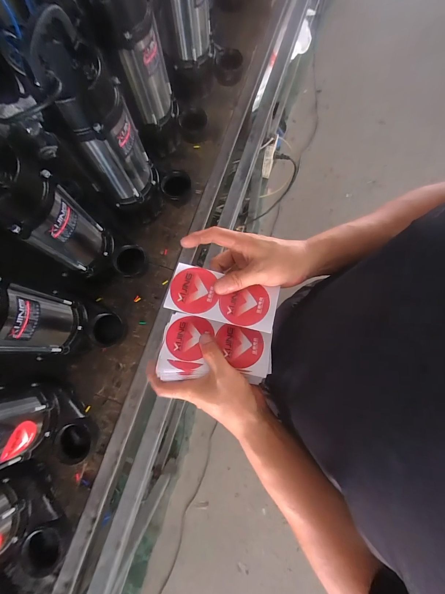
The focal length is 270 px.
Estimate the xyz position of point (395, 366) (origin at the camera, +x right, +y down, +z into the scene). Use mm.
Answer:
(136, 54, 208)

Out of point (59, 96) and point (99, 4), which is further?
point (99, 4)

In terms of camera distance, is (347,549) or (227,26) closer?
(347,549)

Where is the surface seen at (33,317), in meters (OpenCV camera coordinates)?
(-0.305, 0.033, 0.426)

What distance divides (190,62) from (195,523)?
1.809 m

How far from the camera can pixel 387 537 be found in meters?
0.171

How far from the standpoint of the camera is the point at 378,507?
0.568ft

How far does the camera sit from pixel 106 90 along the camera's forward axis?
0.412 meters

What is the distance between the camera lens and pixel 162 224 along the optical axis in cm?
69.8

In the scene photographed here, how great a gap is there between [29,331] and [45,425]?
0.207 meters

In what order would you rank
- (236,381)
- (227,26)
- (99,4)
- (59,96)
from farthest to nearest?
1. (227,26)
2. (99,4)
3. (59,96)
4. (236,381)

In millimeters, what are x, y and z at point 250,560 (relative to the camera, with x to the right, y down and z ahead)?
(133, 1264, 1273)

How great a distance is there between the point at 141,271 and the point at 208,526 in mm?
1383

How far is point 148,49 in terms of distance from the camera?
50.8 centimetres

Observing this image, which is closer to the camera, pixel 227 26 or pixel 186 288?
pixel 186 288

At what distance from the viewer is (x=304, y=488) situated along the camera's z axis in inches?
11.71

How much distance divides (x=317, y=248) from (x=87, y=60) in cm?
43.0

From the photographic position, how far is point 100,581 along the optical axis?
1.790 feet

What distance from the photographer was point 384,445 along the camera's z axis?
173 mm

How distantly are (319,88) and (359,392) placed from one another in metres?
2.315

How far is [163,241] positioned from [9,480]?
1.894 feet

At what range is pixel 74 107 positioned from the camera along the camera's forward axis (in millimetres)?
394

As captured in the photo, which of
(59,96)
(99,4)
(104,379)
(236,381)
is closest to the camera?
(236,381)
